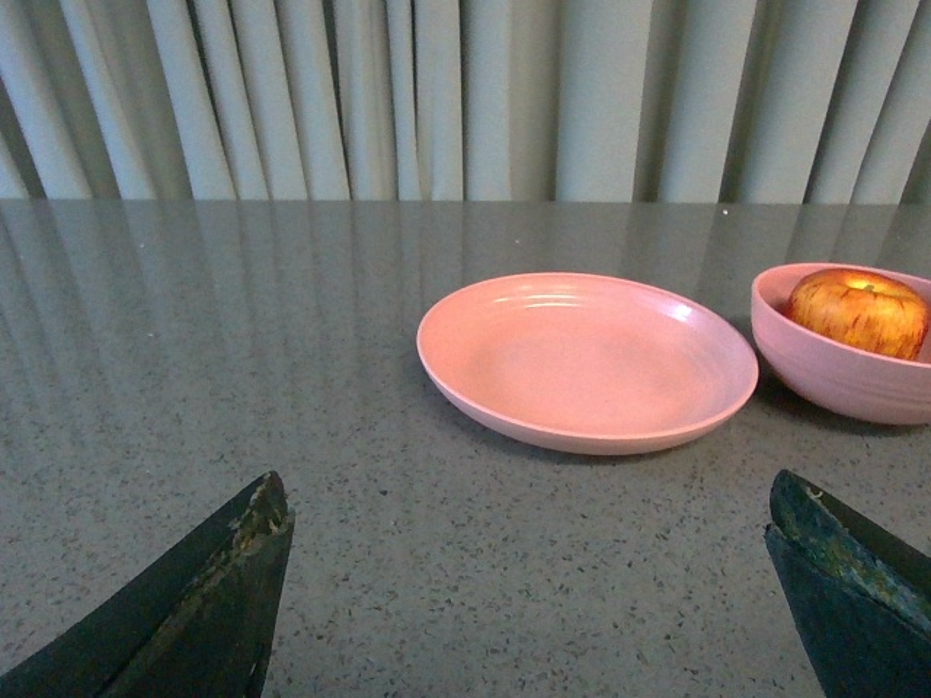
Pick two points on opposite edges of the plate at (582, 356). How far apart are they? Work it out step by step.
Physical size ≈ 18.1 cm
Edges: (417, 343), (755, 385)
Size in the image = √((755 − 417)² + (385 − 343)²) = 341 px
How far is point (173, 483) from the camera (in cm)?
27.0
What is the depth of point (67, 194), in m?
0.720
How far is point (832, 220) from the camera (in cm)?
66.1
